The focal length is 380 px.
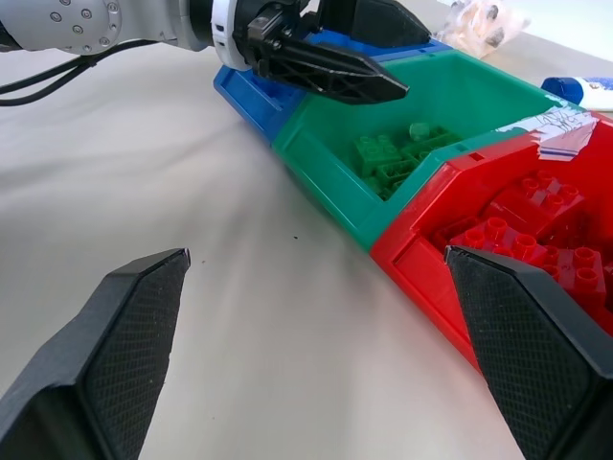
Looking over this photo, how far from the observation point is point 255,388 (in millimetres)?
192

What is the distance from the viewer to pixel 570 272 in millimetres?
184

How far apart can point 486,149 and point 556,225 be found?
6.8 cm

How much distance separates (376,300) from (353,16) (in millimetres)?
182

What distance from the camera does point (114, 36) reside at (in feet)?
0.701

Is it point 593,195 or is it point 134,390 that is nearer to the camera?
point 134,390

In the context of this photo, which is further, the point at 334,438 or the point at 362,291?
the point at 362,291

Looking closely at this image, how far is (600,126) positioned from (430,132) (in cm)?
11.8

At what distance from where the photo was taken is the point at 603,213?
0.753ft

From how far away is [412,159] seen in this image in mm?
275

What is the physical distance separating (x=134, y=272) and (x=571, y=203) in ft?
0.771

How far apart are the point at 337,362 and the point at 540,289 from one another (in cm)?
14.8

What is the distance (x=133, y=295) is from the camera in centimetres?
6.9

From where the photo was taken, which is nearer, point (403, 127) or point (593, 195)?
point (593, 195)

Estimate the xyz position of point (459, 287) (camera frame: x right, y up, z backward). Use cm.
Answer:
(4.1, -1.5, -9.9)

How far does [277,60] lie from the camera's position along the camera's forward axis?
0.200 meters

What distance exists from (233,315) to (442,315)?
0.378ft

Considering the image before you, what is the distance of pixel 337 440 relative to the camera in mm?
175

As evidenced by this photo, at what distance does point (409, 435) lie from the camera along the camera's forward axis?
0.581 feet

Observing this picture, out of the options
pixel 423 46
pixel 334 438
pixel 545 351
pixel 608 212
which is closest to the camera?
pixel 545 351

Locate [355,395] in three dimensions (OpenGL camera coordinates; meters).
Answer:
(0.028, -0.084, -0.190)

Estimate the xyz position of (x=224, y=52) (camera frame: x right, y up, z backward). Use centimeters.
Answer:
(-4.4, 10.0, -21.3)

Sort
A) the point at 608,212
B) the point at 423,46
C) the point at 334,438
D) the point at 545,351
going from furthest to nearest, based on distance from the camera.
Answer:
the point at 423,46 → the point at 608,212 → the point at 334,438 → the point at 545,351
